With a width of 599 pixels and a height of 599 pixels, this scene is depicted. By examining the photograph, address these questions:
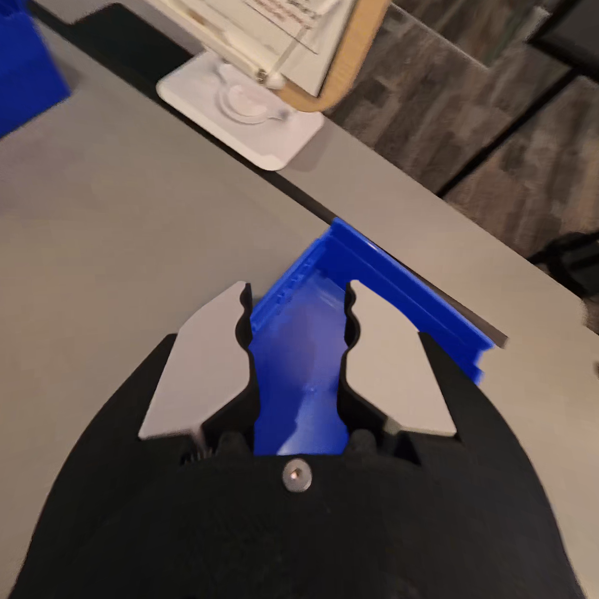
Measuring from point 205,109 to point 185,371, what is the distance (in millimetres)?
457

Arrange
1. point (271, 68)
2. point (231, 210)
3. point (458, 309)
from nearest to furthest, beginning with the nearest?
point (271, 68) → point (231, 210) → point (458, 309)

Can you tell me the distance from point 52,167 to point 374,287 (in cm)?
43.6

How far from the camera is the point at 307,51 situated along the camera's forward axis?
0.235m

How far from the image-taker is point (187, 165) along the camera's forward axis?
366 mm

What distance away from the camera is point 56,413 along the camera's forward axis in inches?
10.33

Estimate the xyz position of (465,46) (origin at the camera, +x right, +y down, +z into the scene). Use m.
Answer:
(1.254, -1.898, 1.896)

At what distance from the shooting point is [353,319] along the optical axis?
10.0 centimetres

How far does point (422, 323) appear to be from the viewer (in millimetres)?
307

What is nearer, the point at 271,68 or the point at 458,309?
the point at 271,68

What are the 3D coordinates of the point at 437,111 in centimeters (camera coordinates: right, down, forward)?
(88.7, -120.2, 161.7)

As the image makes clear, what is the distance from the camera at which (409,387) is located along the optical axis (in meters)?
0.073

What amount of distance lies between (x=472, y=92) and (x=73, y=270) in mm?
2486

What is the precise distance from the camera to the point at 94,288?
0.300 m

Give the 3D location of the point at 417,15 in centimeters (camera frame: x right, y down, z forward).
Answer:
(88.8, -212.6, 188.8)

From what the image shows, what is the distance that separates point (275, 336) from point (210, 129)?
0.325 meters

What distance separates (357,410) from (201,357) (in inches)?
2.00

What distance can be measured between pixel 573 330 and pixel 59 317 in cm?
73.6

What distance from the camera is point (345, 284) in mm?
346

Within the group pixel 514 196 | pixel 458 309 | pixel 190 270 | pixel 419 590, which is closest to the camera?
pixel 419 590

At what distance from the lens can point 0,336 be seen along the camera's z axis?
0.270 m

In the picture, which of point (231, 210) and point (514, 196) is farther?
point (514, 196)

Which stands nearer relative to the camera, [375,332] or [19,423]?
[375,332]
